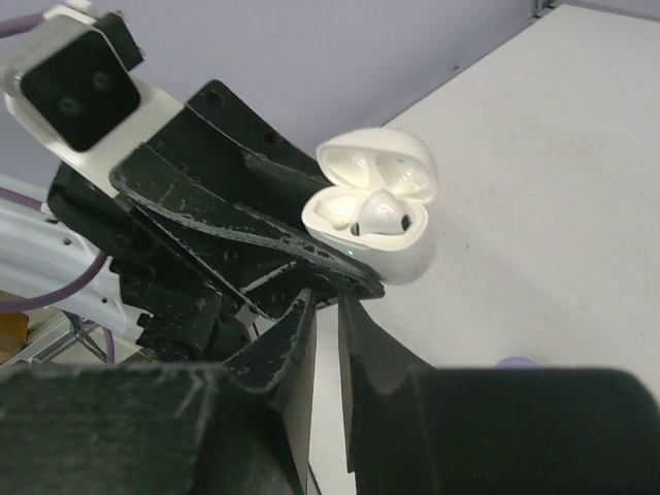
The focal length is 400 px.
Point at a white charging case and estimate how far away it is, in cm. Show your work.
Position in the image: (365, 160)
Opposite edges: (367, 264), (372, 128)
Apparent size = √((372 - 367)² + (264 - 128)²) = 136 px
Physical size ≈ 4.5 cm
Distance from the camera = focal length × physical size / apparent size = 400 × 4.5 / 136 = 13.2 cm
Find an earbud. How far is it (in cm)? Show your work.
Position in the image: (384, 216)
Opposite edges: (358, 213), (406, 212)
Apparent size = √((406 - 358)² + (213 - 212)²) = 48 px
Physical size ≈ 1.5 cm
Distance from the camera = focal length × physical size / apparent size = 400 × 1.5 / 48 = 12.5 cm
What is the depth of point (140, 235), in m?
0.27
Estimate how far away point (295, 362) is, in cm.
8.2
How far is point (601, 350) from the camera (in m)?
0.35
